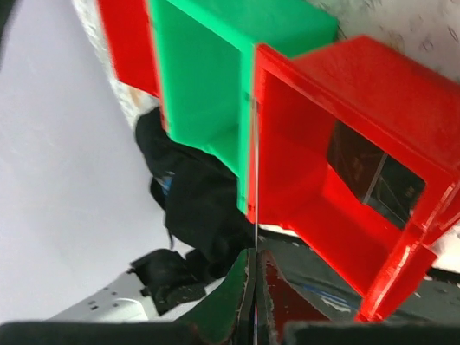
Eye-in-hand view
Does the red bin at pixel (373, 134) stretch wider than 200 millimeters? No
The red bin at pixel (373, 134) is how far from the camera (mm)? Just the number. 157
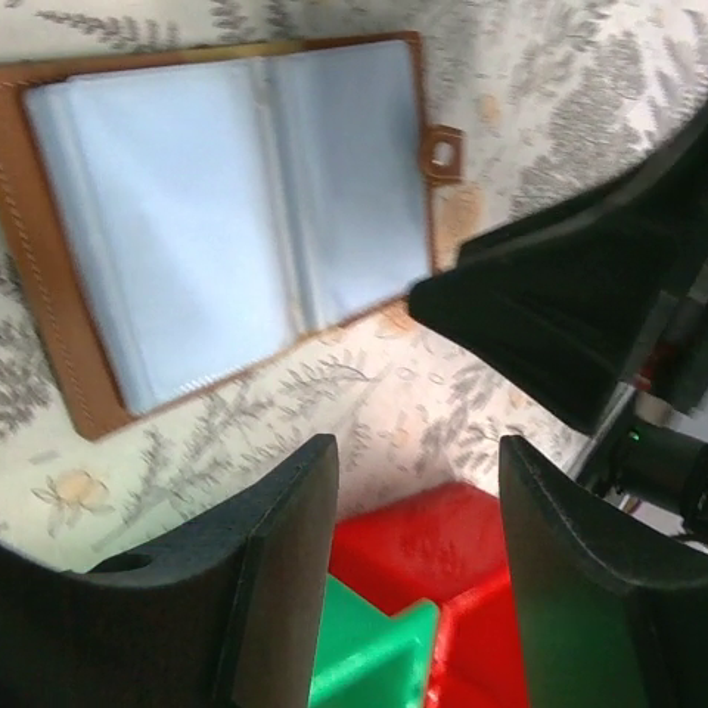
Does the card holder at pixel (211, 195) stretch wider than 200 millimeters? No
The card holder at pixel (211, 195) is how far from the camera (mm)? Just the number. 191
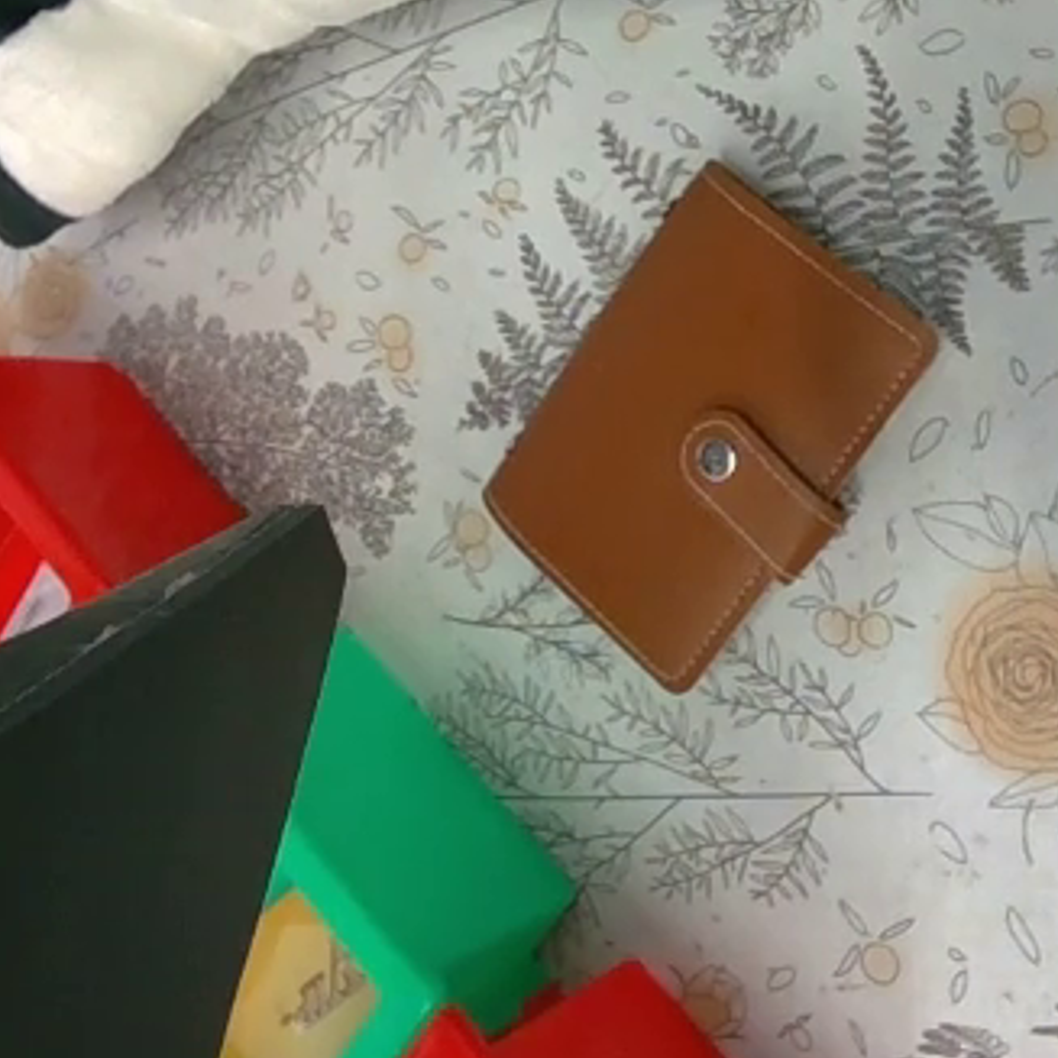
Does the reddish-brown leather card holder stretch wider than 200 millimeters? No
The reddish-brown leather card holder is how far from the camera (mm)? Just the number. 321
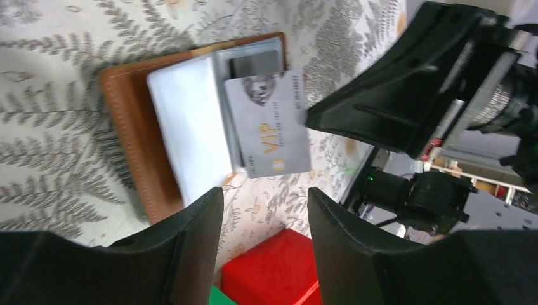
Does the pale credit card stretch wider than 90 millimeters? No
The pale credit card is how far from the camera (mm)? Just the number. 183
